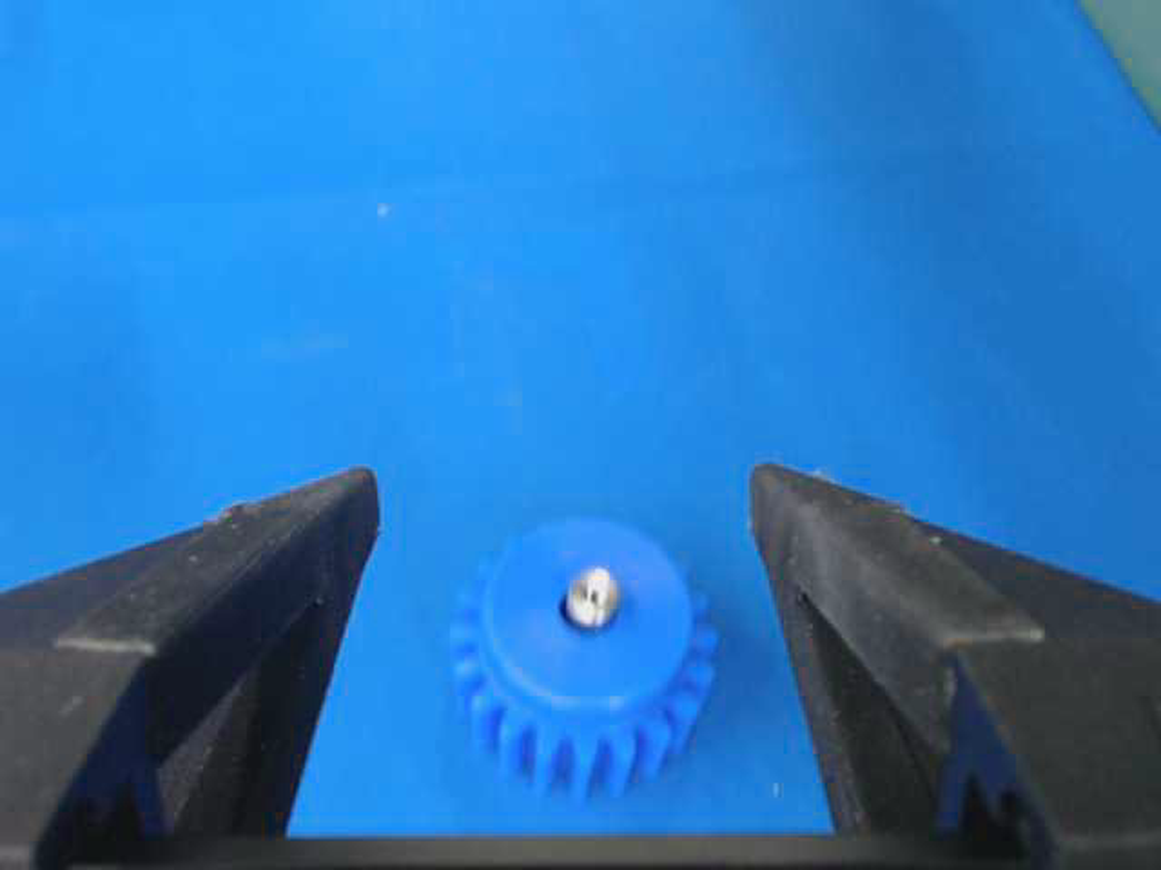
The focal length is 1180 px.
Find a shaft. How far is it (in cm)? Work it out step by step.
Pixel: (592, 599)
Edge pixels: (582, 630), (602, 568)
Size in the image = √((602 - 582)² + (630 - 568)²) = 65 px
Actual size ≈ 1.6 cm
Depth = focal length · actual size / size in the image = 1180 · 1.6 / 65 = 29.0 cm
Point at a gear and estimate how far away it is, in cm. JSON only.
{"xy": [581, 675], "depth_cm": 26.2}
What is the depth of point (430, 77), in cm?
43.2
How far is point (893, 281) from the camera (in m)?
0.392
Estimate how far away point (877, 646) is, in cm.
10.6
